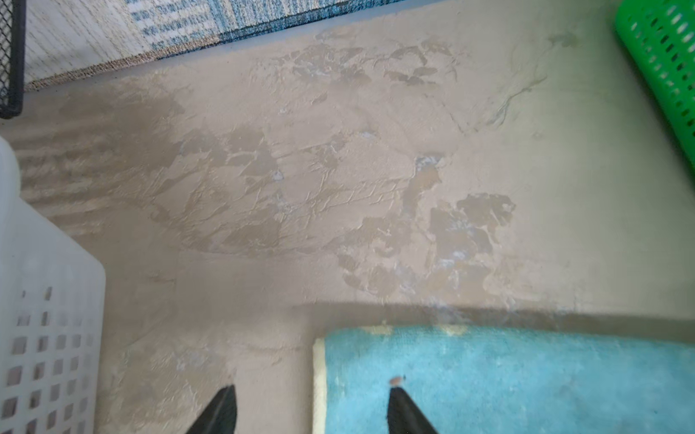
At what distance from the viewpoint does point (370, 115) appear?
0.230 meters

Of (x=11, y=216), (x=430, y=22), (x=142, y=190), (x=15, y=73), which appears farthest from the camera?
(x=430, y=22)

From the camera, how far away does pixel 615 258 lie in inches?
8.20

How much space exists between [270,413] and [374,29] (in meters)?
0.289

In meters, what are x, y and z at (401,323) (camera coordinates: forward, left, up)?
(0.189, -0.033, -0.063)

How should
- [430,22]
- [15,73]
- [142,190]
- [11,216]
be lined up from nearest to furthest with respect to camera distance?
[11,216] → [15,73] → [142,190] → [430,22]

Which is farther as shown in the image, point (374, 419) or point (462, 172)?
point (462, 172)

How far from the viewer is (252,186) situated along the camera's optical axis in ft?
0.682

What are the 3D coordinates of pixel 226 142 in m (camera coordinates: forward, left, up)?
(0.217, 0.098, 0.056)

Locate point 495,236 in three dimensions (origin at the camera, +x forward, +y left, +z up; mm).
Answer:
(207, -98, -12)

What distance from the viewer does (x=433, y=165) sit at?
22.0 centimetres

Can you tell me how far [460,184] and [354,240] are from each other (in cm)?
8.6

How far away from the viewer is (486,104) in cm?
23.8

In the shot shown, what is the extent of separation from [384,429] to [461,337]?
0.066 metres

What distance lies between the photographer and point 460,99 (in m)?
0.238

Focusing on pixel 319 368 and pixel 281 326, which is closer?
pixel 319 368

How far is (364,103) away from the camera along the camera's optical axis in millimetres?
234

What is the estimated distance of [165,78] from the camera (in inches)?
9.18

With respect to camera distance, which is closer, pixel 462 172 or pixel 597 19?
pixel 462 172

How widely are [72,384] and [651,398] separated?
31.1 centimetres

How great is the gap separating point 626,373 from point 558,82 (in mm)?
193

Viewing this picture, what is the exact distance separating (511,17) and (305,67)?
18.5 centimetres

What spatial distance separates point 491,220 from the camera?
210 millimetres
